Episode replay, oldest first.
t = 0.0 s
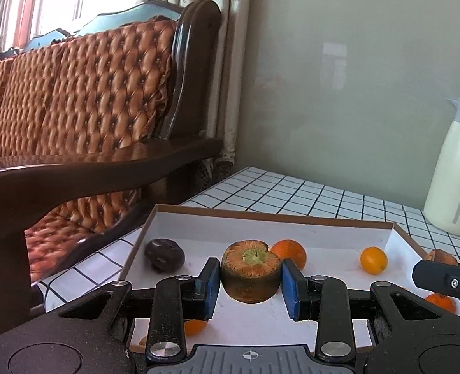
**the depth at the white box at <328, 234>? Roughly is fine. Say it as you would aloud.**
thirty-six centimetres

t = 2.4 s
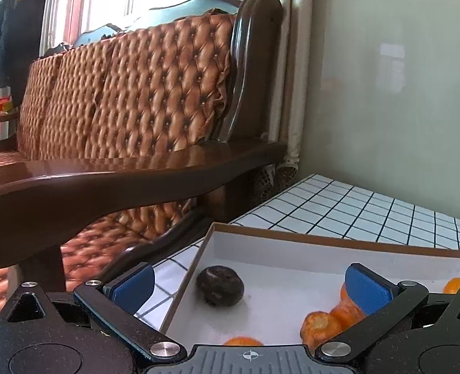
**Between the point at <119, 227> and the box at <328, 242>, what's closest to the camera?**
the box at <328, 242>

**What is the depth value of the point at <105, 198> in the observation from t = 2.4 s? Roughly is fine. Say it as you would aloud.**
twenty-nine centimetres

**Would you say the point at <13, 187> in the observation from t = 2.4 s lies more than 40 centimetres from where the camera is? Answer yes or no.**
no

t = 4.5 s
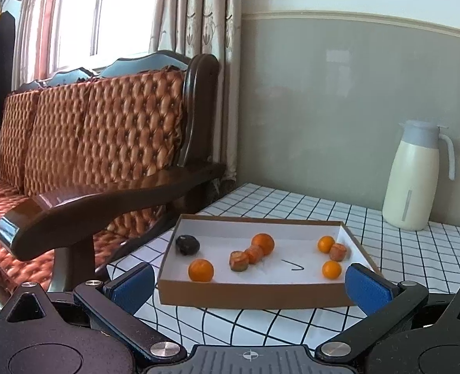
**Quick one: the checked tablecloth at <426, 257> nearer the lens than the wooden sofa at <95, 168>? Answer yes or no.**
yes

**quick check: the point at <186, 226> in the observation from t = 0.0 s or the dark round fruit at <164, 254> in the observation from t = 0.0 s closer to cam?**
the dark round fruit at <164, 254> in the observation from t = 0.0 s

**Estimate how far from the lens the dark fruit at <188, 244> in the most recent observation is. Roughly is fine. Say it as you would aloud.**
fifty centimetres

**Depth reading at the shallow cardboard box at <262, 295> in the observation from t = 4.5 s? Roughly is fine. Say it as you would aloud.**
thirty-seven centimetres

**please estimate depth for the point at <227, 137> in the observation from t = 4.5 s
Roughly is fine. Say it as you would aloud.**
ninety-one centimetres

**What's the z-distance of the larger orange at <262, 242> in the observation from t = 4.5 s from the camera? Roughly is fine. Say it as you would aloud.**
fifty centimetres

